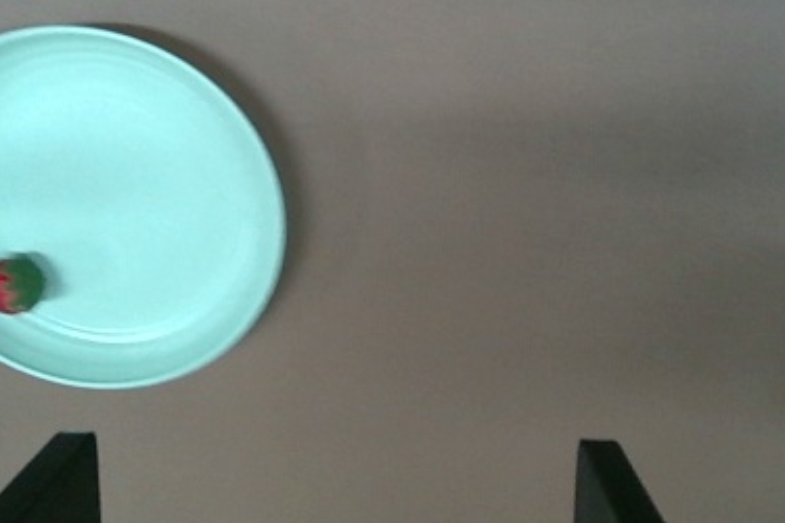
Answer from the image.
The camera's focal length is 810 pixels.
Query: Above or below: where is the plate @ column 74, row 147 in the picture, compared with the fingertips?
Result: The plate @ column 74, row 147 appears above the fingertips in the picture.
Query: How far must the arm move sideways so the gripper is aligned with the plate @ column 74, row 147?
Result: 15.4 cm left.
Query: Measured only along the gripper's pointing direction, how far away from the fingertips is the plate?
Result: Estimated 26.3 cm.
